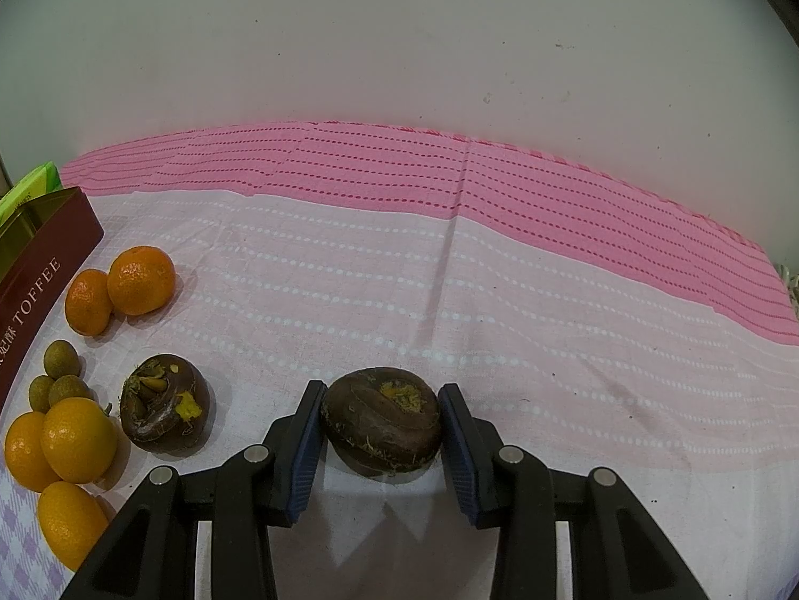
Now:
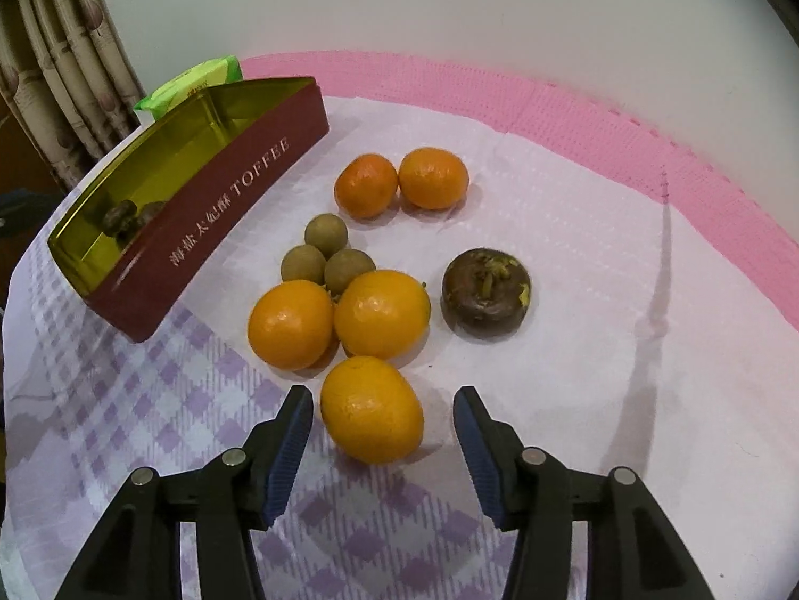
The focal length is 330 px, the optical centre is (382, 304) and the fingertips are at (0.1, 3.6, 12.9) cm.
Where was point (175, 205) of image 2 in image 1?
out of view
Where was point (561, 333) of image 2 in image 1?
[253, 437]
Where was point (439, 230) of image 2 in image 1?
[149, 336]
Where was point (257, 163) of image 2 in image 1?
[32, 290]
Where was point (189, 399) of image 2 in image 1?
[6, 516]
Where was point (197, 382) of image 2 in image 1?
[6, 501]
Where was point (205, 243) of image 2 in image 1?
[5, 372]
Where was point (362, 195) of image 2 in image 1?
[76, 317]
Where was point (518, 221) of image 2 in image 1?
[229, 304]
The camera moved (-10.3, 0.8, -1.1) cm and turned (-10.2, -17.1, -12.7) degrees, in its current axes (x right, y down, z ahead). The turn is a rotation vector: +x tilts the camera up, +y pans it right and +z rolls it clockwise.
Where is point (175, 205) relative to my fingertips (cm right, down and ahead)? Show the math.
Match in image 1: out of view, so can't triangulate
Depth ≈ 15.1 cm
Right of the camera ≈ -11.5 cm
Down from the camera ≈ -5.5 cm
From the fingertips = (right, down, depth) - fingertips = (-11.5, -5.5, 15.1) - (0.1, 3.6, 12.9) = (-11.6, -9.1, 2.2) cm
Would closing now pinch that exact spot? no
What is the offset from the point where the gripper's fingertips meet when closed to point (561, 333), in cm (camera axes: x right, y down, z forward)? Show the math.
Match in image 1: (253, 437)
Lens distortion: too large to triangulate
Depth ≈ 13.8 cm
Right of the camera ≈ 8.4 cm
Down from the camera ≈ 1.4 cm
From the fingertips = (right, down, depth) - fingertips = (8.4, 1.4, 13.8) - (0.1, 3.6, 12.9) = (8.3, -2.2, 0.9) cm
Would closing now pinch that exact spot? no
